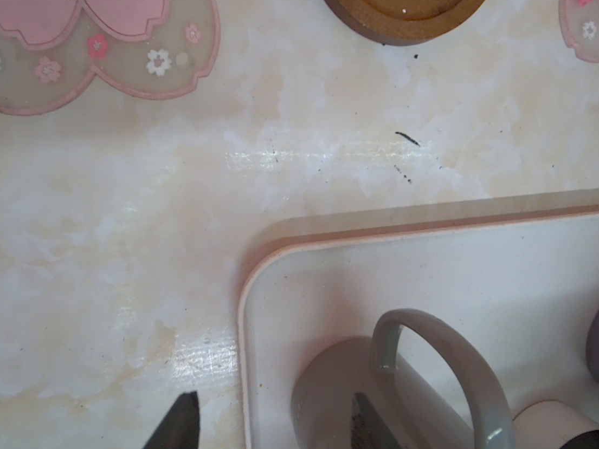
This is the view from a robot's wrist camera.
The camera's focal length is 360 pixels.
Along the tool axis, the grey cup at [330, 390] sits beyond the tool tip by 63 millimetres.
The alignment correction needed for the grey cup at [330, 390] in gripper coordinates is 29 millimetres to the right and 76 millimetres down.
